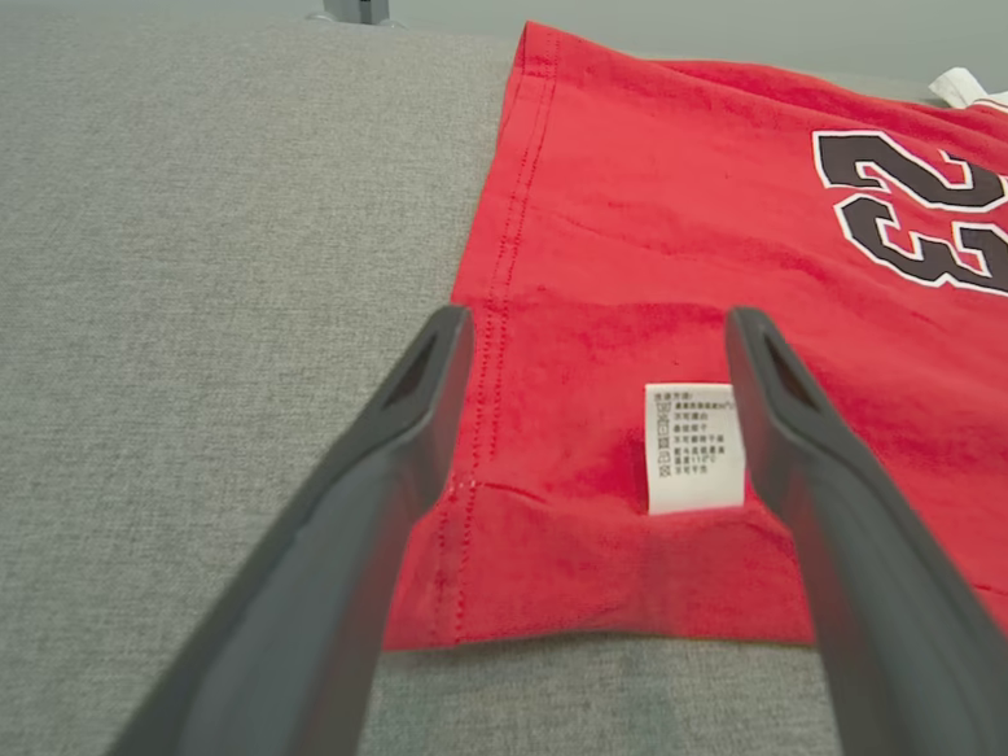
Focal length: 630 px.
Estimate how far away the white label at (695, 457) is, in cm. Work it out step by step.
Real span ~ 3.0 cm
Edge pixels: (691, 384), (698, 510)
Span in pixels = sqrt((698 - 691)**2 + (510 - 384)**2) = 126 px
Distance = focal length * real span / span in pixels = 630 * 3.0 / 126 = 15.0 cm
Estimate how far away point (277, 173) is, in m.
0.233
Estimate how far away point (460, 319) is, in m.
0.099
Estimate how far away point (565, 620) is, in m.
0.132
